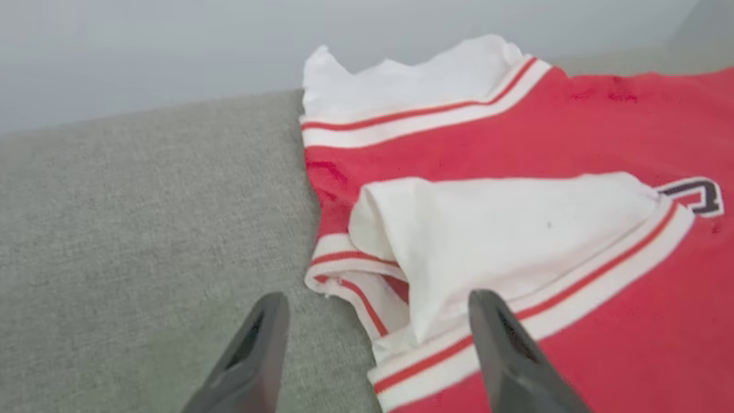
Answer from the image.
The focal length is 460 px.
Measured point to point, the surface at (204, 220) and the surface at (102, 213) are 0.04 m apart.
The surface at (147, 311) and the surface at (123, 370) sit about 0.02 m from each other.
From the camera's viewpoint, the closer of the surface at (102, 213) and the surface at (336, 411) is the surface at (336, 411).
By my estimate, the surface at (366, 405) is 0.16 m from the camera.
From the lens, the surface at (123, 370) is about 0.16 m away.
